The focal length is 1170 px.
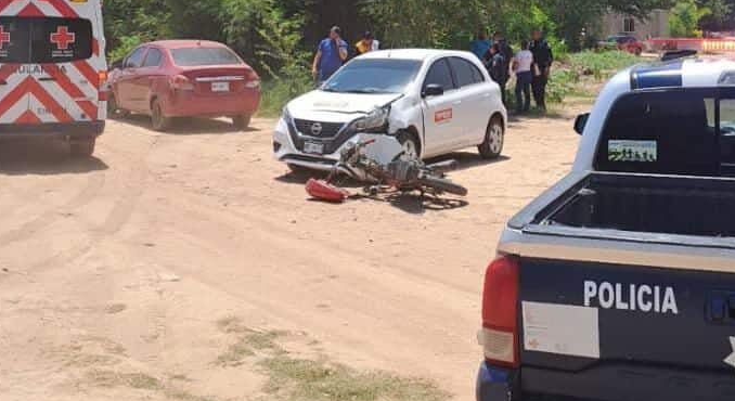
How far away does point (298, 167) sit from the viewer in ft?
47.6

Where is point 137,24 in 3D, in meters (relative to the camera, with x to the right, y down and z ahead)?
(-6.22, -4.77, 32.07)

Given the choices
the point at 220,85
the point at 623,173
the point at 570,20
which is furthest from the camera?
the point at 570,20

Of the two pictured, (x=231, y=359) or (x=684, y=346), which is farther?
(x=231, y=359)

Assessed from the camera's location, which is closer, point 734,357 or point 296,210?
point 734,357

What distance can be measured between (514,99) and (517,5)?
2.07 meters

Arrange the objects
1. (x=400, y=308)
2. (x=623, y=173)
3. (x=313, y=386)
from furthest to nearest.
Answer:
(x=400, y=308) > (x=313, y=386) > (x=623, y=173)

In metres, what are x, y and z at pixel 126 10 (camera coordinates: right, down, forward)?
(-6.67, -5.27, 32.84)

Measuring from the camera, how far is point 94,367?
7131 millimetres

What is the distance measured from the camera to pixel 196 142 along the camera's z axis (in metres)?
18.6

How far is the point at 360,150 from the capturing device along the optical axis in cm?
1323

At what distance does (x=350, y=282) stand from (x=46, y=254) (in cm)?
283

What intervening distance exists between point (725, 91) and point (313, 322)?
3776mm

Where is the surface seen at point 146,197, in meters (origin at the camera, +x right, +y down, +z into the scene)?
(-2.50, -0.03, 13.46)

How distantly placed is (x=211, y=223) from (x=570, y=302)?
8.13 meters

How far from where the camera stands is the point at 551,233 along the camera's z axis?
4.14 metres

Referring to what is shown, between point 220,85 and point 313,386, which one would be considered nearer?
point 313,386

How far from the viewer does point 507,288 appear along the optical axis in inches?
164

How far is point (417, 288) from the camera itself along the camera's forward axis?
30.4 ft

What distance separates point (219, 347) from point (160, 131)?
42.8ft

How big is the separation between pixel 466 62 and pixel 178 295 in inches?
332

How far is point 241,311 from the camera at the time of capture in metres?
8.47

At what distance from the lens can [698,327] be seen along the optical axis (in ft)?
12.8
